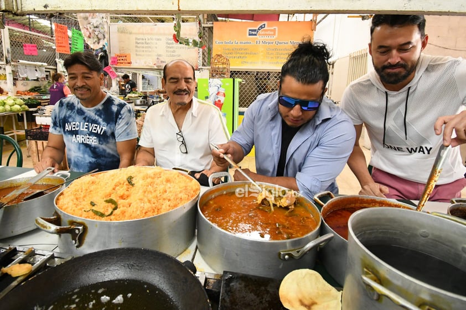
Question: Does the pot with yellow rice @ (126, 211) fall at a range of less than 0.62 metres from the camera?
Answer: no

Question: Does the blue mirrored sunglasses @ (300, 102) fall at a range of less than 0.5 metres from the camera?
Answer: no

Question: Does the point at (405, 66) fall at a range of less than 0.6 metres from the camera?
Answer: no

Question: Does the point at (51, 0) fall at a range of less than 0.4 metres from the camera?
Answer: no

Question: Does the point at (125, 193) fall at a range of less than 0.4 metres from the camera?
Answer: no

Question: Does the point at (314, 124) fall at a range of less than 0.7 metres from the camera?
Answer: no

